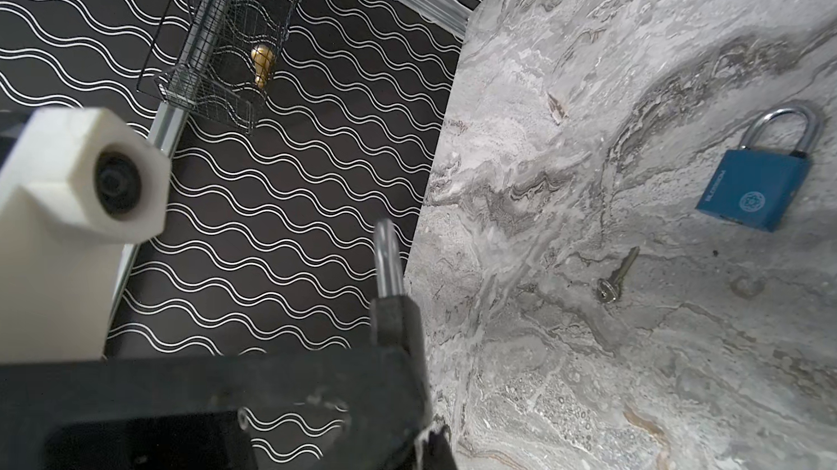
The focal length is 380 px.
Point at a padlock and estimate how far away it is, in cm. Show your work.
Pixel: (754, 182)
Edges: (734, 221), (799, 103)
Size in the image = √((799 − 734)² + (221 − 103)²) = 135 px
Real size ≈ 6.7 cm
Depth = focal length × real size / size in the image = 380 × 6.7 / 135 = 18.9 cm
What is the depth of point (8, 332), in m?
0.092
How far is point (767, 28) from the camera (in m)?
0.223
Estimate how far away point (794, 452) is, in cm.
16.3
